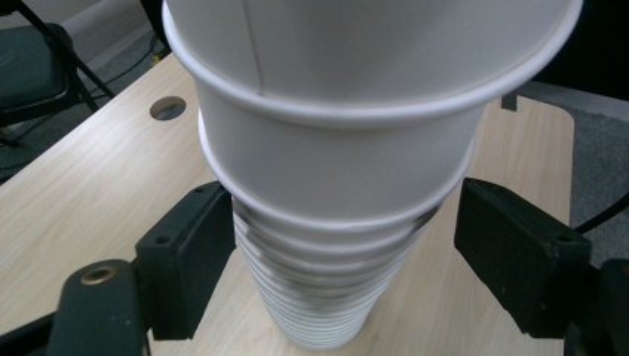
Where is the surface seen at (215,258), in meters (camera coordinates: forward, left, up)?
(0.085, 0.026, -0.022)

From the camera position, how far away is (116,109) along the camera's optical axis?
444 mm

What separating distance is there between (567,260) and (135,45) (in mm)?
1941

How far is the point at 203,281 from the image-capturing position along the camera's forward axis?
7.9cm

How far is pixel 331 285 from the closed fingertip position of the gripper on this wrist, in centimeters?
4.5

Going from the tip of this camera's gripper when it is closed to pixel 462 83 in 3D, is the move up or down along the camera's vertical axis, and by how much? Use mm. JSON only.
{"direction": "up", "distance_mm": 23}

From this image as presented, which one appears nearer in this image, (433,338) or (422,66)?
(422,66)

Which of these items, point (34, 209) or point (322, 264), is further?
point (34, 209)

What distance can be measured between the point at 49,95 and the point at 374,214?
1.020m

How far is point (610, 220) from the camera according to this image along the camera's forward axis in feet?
3.539

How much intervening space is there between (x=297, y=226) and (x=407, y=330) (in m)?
0.255

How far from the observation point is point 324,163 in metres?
0.067

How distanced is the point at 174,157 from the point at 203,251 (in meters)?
0.353

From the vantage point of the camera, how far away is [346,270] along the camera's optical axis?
0.392 feet

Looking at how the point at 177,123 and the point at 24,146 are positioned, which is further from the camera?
the point at 24,146

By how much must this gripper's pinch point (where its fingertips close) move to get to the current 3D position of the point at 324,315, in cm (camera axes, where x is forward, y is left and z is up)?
(6.3, 0.5, -6.9)

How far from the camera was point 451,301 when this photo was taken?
30.2 centimetres

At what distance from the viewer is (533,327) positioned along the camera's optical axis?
71 mm

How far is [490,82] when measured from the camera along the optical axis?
5.8 centimetres

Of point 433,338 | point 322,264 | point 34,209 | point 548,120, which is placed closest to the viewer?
point 322,264

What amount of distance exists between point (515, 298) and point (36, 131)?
5.562 ft

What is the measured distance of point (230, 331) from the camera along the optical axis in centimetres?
28.7

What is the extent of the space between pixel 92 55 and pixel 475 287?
5.920 ft

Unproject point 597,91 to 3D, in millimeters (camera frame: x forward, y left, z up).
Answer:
(1200, -1069, 325)

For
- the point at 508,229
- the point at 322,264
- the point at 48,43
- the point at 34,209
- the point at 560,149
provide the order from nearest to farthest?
the point at 508,229
the point at 322,264
the point at 34,209
the point at 560,149
the point at 48,43

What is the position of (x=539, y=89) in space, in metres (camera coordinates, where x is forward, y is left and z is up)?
(1.364, -0.969, 0.376)

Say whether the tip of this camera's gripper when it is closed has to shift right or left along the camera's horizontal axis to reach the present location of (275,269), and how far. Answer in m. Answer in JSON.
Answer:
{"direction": "left", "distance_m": 0.026}
